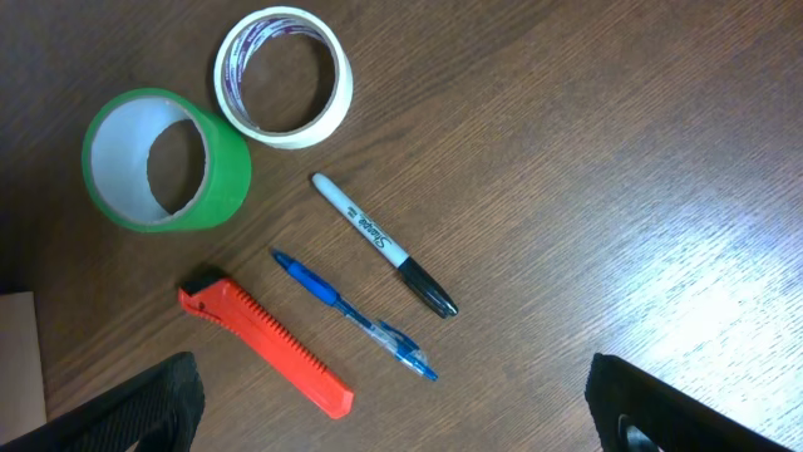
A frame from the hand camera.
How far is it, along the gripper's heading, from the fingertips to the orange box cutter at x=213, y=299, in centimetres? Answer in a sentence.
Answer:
The approach-axis offset between the TCP and the orange box cutter at x=213, y=299 is 16.5 cm.
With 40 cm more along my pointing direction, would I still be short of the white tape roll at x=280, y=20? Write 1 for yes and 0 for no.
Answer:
0
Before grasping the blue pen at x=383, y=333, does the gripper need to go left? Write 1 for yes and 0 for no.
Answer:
1
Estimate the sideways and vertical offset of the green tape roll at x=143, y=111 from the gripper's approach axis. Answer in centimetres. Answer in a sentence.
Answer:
In the gripper's frame, pointing the fingers straight at the green tape roll at x=143, y=111 calls for a shift of 17.0 cm to the left and 2.9 cm up.
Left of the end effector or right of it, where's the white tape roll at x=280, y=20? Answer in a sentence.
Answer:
Relative to the end effector, the white tape roll at x=280, y=20 falls on the left.
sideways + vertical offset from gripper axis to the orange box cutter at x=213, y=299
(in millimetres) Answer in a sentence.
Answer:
Aligning the claw with the orange box cutter at x=213, y=299 in gripper coordinates takes 130 mm to the left and 95 mm down.
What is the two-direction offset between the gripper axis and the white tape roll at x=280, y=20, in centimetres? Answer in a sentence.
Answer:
In the end effector's frame, pointing the fingers straight at the white tape roll at x=280, y=20 calls for a shift of 8.1 cm to the left and 8.3 cm up.
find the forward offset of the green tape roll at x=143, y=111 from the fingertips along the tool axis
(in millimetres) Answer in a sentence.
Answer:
The along-axis distance from the fingertips to the green tape roll at x=143, y=111 works out to 201 mm.
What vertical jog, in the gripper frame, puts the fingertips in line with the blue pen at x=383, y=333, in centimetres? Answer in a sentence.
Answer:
The up/down offset of the blue pen at x=383, y=333 from the tool axis, in the gripper's own frame, is 11.7 cm down.
